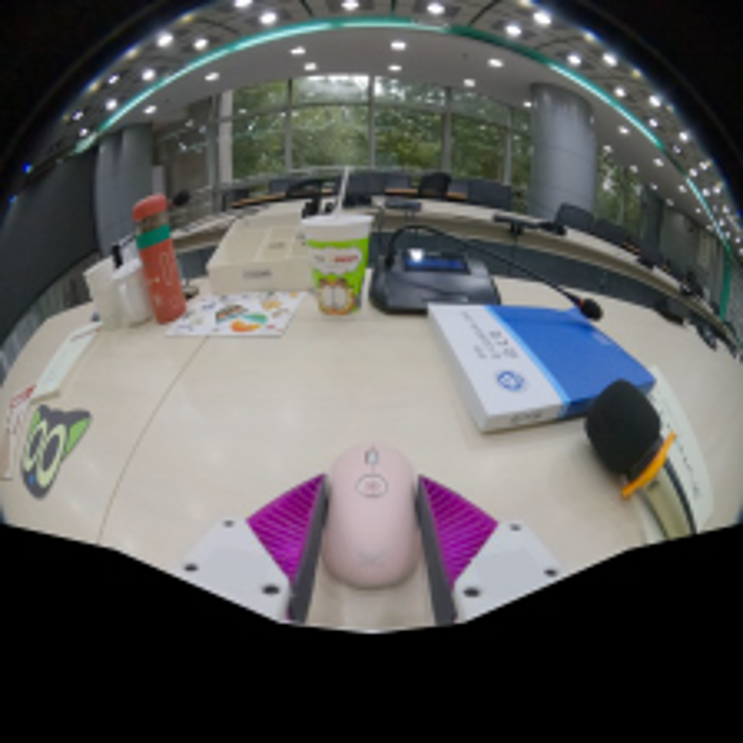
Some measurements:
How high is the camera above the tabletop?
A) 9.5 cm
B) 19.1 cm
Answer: B) 19.1 cm
